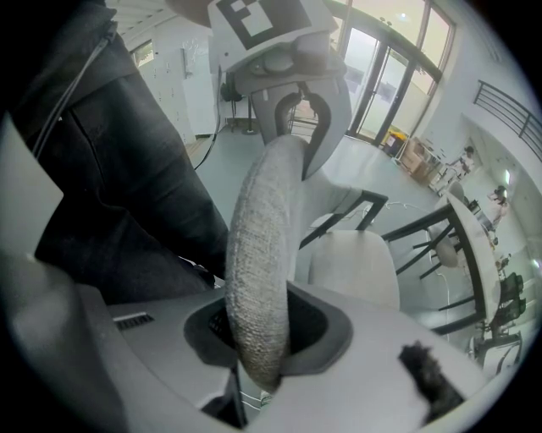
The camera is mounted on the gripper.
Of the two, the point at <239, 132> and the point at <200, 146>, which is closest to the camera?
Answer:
point at <200, 146>
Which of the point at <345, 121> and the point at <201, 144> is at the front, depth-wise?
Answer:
point at <345, 121>
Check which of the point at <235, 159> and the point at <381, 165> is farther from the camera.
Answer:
point at <381, 165>
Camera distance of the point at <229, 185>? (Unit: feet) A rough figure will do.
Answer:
4
